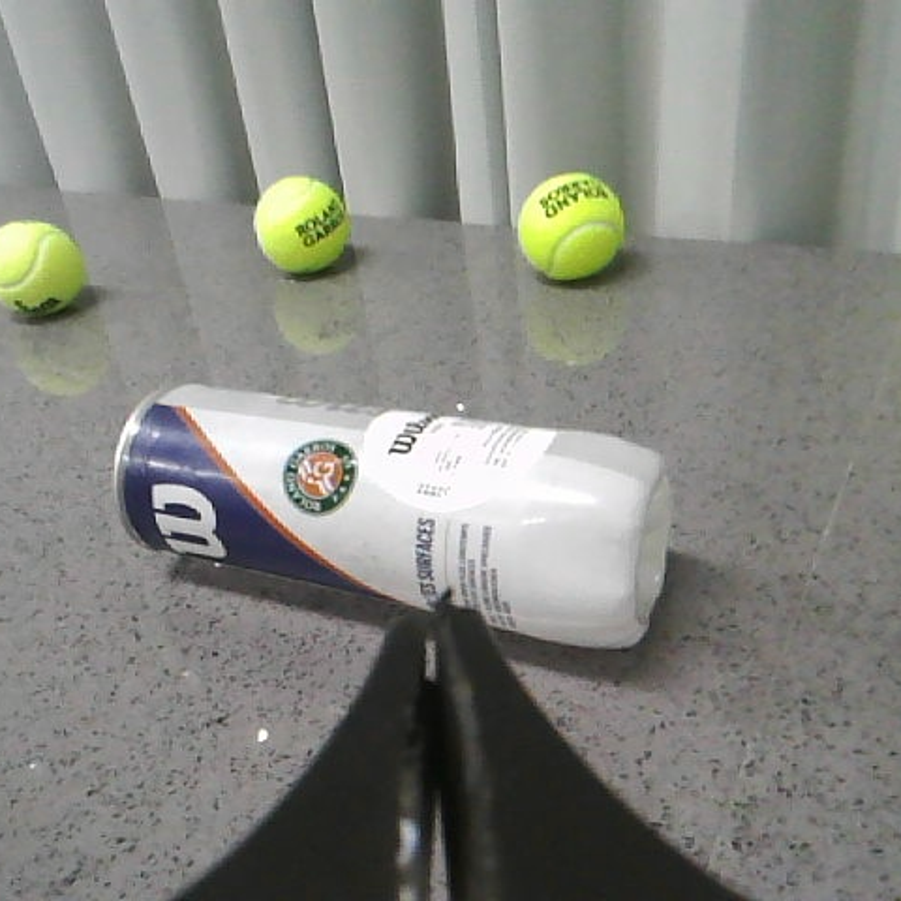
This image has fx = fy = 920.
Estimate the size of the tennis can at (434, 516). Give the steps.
Physical size ≈ 21.5 cm
Edge pixels: (116, 471), (666, 550)
Apparent size = √((666 − 116)² + (550 − 471)²) = 556 px
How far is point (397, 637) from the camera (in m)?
0.10
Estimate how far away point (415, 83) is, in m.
0.72
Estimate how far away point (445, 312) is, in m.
0.60
